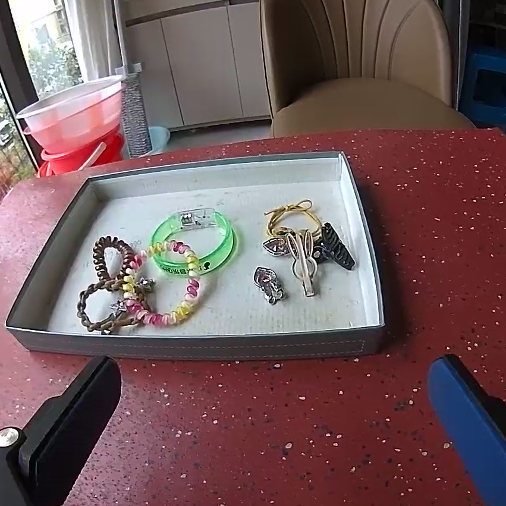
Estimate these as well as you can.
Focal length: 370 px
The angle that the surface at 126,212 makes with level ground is 1 degree.
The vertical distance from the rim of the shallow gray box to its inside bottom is 0.031 metres.
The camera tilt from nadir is 46 degrees.
